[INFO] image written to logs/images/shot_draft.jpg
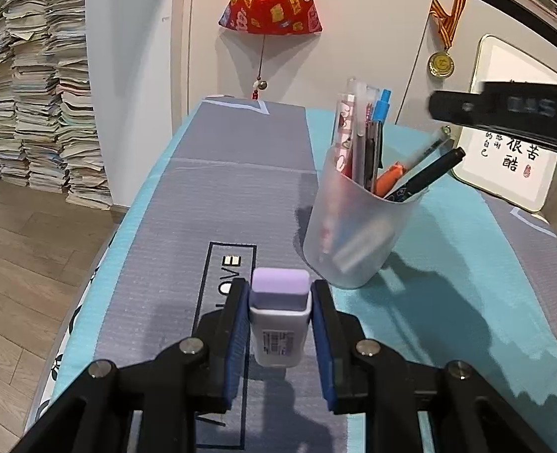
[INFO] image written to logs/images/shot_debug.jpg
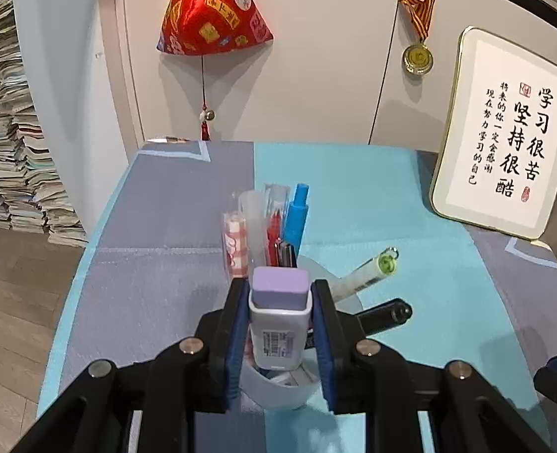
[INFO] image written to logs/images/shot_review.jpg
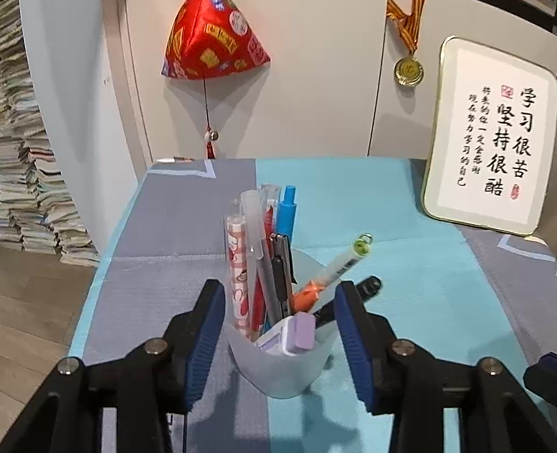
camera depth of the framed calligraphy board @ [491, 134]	12.1 in
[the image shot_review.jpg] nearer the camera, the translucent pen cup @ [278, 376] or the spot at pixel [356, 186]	The translucent pen cup @ [278, 376]
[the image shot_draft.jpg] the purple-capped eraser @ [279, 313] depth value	4.5 in
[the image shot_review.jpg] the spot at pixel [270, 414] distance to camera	7.8 in
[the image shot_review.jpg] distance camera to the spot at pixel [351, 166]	17.6 in
